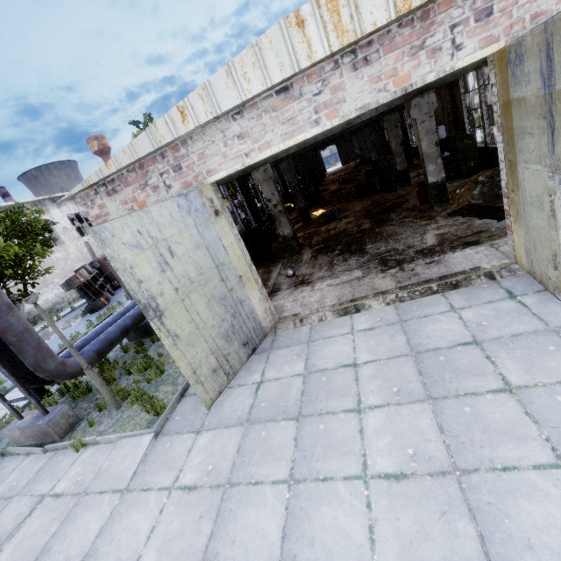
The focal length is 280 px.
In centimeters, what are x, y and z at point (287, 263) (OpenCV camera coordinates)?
(32, -73, 1191)

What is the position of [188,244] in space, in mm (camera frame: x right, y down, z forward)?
(-1829, -702, 5547)

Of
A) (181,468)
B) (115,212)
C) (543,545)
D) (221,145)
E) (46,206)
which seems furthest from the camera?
(46,206)

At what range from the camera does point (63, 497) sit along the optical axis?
5.09 metres

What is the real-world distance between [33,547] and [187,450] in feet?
8.45

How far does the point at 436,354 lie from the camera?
4.68m

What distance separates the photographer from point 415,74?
15.9 feet

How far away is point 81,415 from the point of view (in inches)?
293

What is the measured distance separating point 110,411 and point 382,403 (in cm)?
663

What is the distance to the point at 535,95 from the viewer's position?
12.4 feet

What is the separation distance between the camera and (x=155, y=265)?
195 inches

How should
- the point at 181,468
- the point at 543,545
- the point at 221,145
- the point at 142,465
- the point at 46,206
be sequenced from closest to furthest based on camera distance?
the point at 543,545, the point at 181,468, the point at 142,465, the point at 221,145, the point at 46,206

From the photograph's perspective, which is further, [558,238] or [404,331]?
[404,331]

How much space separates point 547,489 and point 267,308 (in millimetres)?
5557

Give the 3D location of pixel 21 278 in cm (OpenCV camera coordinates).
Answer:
(-804, -7, 870)

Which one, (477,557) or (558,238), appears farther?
(558,238)

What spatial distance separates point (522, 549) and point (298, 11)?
7261mm

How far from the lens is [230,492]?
3.94 metres

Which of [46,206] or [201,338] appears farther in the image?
[46,206]

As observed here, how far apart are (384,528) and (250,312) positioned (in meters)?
4.59

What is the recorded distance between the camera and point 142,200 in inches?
264

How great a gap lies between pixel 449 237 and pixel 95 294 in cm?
2051

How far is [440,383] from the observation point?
418 cm
